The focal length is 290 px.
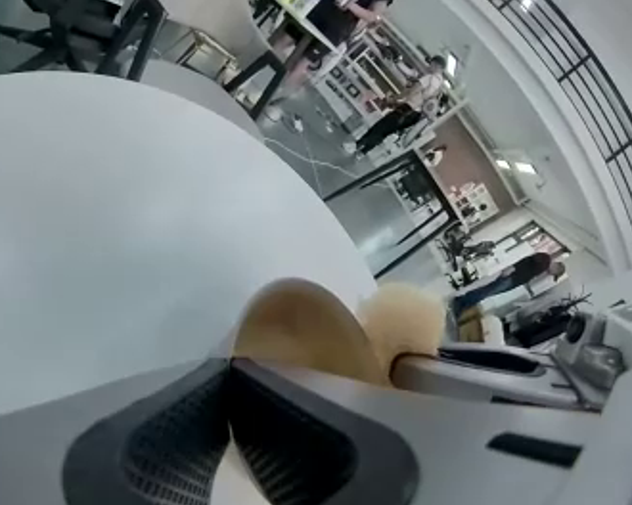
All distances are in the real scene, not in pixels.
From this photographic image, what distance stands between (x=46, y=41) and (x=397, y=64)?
4275mm

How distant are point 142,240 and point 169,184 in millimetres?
50

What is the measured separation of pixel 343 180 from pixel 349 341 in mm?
2685

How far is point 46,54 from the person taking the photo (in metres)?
0.56

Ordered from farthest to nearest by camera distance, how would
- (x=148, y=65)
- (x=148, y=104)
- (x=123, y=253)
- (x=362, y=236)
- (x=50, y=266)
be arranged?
(x=362, y=236) > (x=148, y=65) > (x=148, y=104) > (x=123, y=253) > (x=50, y=266)

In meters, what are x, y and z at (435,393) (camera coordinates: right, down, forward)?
(0.068, 0.076, 0.158)

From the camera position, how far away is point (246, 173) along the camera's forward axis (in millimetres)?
251

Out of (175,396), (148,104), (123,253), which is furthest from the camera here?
(148,104)

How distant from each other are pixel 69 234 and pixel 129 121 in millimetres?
102

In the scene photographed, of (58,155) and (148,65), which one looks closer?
(58,155)

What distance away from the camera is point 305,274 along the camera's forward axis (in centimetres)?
26.3

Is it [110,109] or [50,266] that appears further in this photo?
[110,109]

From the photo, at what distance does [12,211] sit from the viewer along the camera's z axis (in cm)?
8.3

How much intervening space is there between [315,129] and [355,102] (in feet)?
4.53

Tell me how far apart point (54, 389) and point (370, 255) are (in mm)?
2405

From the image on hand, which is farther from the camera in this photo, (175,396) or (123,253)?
(123,253)

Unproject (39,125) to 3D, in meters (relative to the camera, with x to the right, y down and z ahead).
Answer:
(-0.150, -0.070, 0.102)

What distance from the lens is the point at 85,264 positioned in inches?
4.32

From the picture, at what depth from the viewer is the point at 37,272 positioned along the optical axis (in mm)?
89

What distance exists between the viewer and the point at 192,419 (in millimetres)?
78

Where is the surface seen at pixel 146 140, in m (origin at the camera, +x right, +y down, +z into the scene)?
(-0.115, -0.079, 0.168)

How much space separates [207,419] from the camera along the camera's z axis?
0.09m

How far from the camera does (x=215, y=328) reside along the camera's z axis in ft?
0.54
